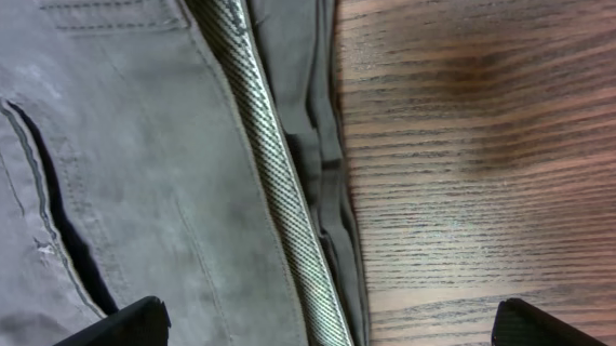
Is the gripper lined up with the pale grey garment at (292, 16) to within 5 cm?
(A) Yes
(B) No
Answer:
B
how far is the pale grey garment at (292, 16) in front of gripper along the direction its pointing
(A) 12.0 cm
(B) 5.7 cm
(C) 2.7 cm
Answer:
B
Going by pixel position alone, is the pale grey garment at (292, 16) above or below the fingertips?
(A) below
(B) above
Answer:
B
